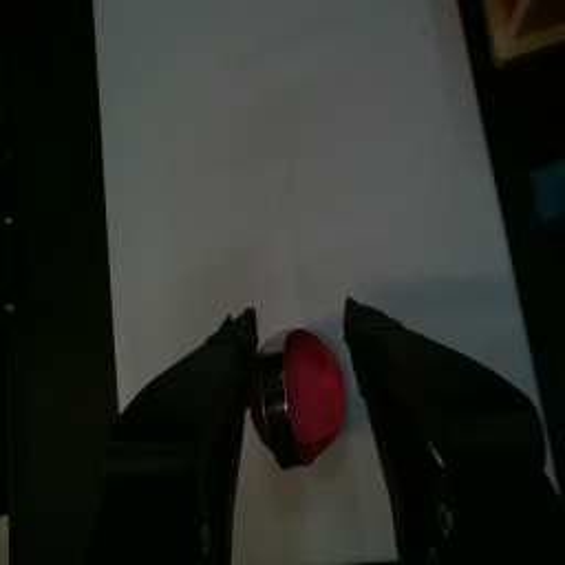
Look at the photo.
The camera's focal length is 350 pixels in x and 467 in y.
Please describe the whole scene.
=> Two black gripper fingers reach in from the bottom of a dimly lit view, with a rounded red object with a shiny band between them. Beneath is a pale, flat surface with dark areas on both sides. Part of a wooden item and a bit of blue show along the right side.
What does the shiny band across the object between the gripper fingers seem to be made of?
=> Shiny metal or metallic plastic
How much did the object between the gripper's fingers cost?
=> The photo can't show what it cost, so I can't tell.
Which is nearer to us in this shot, the surface at [365, 224] or the surface at [135, 137]?
=> the surface at [365, 224]
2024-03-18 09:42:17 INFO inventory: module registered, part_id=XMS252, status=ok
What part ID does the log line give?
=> XMS252
